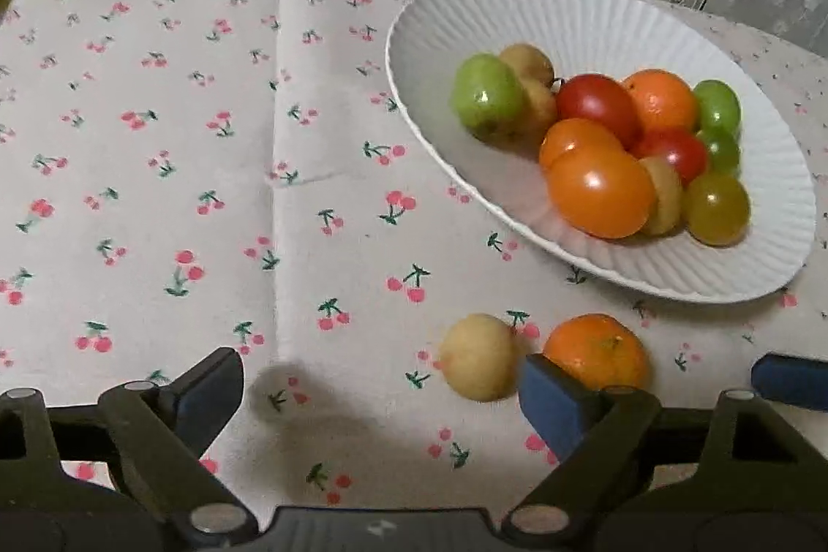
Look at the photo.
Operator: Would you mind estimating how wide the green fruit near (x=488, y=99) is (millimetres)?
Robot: 29 millimetres.
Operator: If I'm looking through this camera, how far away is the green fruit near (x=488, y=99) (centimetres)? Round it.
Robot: 19 centimetres.
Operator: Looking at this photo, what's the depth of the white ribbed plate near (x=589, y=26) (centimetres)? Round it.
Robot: 27 centimetres.
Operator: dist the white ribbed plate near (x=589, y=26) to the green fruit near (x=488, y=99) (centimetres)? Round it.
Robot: 13 centimetres.
